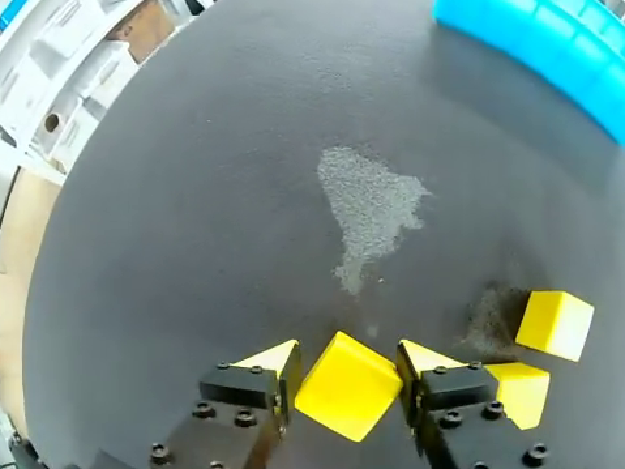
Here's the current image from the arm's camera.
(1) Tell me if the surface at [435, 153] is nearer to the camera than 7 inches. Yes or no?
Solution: yes
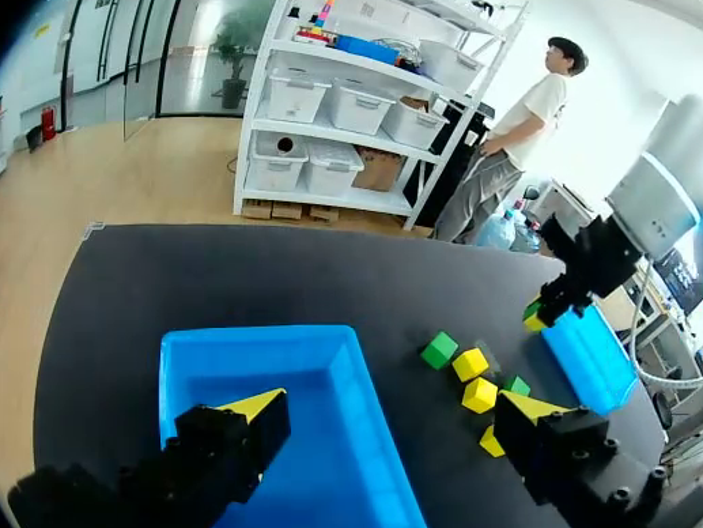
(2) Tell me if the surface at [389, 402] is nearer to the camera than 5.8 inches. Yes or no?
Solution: no
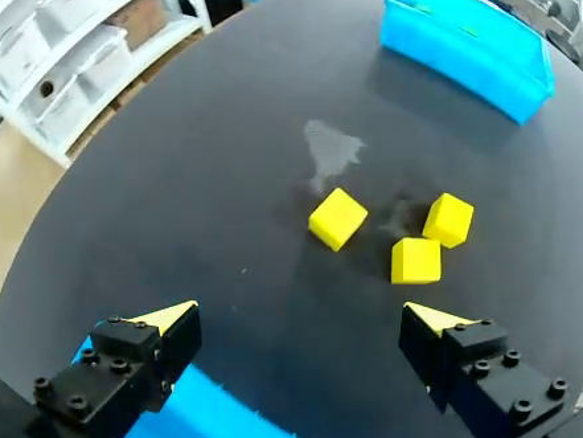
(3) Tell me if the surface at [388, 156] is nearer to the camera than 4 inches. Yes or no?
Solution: no
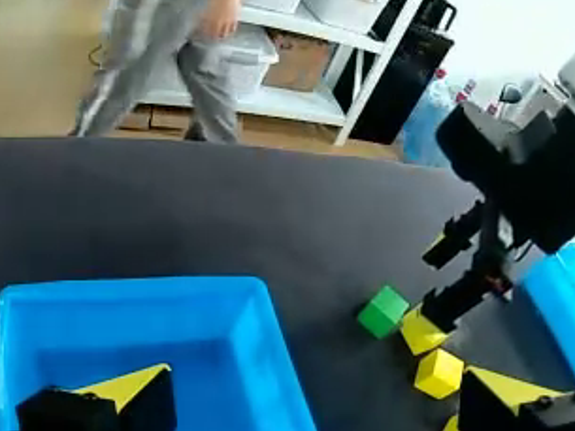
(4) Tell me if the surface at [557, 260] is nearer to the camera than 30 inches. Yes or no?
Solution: yes
